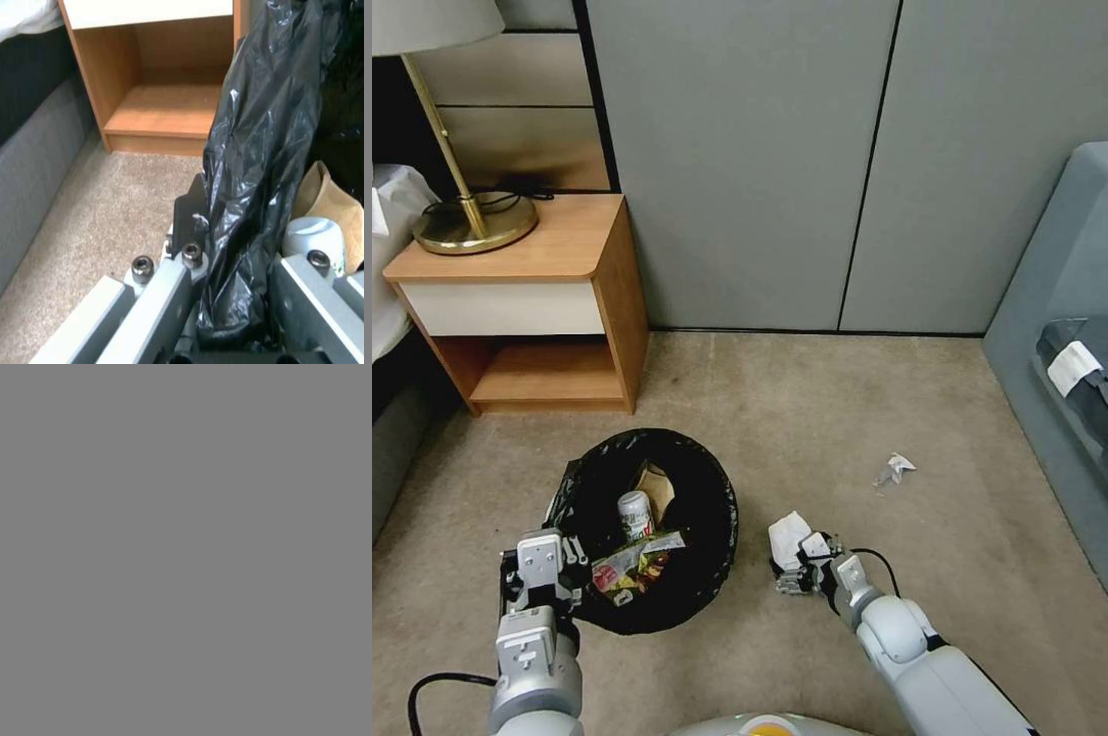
The spot at pixel (26, 325) vs the spot at pixel (86, 164): is the first one nearer the camera? Write 1 for yes and 0 for no.
Answer: 1
The spot at pixel (188, 74) vs the spot at pixel (85, 201): is the first one nearer the camera? Write 1 for yes and 0 for no.
Answer: 0
The spot at pixel (55, 106) vs the spot at pixel (1, 57): is the first one nearer the camera? Write 1 for yes and 0 for no.
Answer: 0
The spot at pixel (188, 74) from the spot at pixel (26, 325), distance (centimetres)? Number only.
Answer: 68.1
Estimate the camera's range to the spot at pixel (179, 103). Use centimetres. Number only.
Answer: 72.6
What's the 3D distance the spot at pixel (55, 106) to the spot at pixel (1, 57) (centimetres)? Number only.
Answer: 18.3
